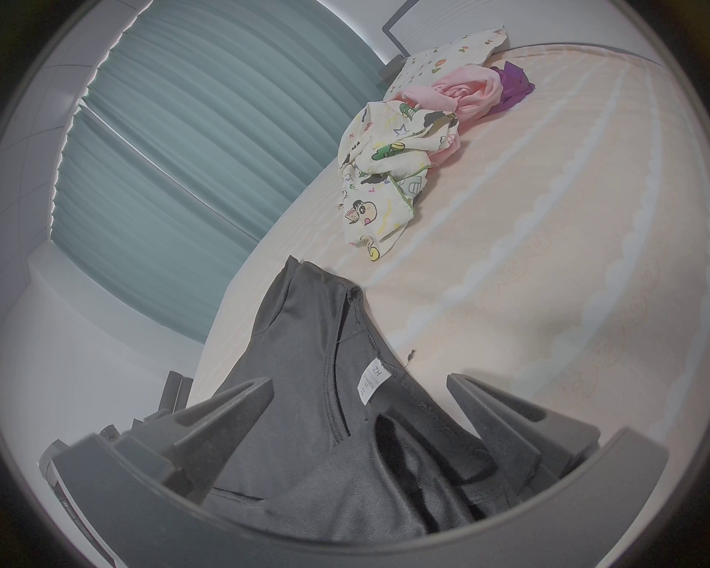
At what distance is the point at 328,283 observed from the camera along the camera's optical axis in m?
0.228

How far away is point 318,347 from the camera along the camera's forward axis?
0.198 m

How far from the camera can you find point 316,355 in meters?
0.193

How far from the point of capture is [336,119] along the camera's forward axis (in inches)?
45.26

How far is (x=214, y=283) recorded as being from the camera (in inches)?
65.28

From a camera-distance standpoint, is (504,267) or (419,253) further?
(419,253)

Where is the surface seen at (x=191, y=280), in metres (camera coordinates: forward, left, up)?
(1.561, 1.637, 0.034)

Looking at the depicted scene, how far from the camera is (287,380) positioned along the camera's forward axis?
203 mm

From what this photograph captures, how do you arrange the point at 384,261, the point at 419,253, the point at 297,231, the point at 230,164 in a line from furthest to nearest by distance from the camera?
the point at 230,164, the point at 297,231, the point at 384,261, the point at 419,253

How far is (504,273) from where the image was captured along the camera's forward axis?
0.111m

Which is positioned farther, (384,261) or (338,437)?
(384,261)

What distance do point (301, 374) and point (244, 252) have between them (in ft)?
5.568

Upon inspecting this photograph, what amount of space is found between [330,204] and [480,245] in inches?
15.96

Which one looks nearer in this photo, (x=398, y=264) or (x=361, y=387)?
(x=361, y=387)

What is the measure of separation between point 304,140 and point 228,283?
1.462m

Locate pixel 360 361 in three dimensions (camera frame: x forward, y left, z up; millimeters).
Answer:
(152, -5, -63)

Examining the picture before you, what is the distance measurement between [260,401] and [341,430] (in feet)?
0.270

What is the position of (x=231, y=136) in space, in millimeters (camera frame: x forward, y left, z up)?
(1009, 885, 1055)

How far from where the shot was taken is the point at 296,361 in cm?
21.2

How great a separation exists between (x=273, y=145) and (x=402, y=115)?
1377 mm

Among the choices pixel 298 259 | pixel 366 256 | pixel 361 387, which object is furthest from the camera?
pixel 298 259

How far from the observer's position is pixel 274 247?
0.663 m
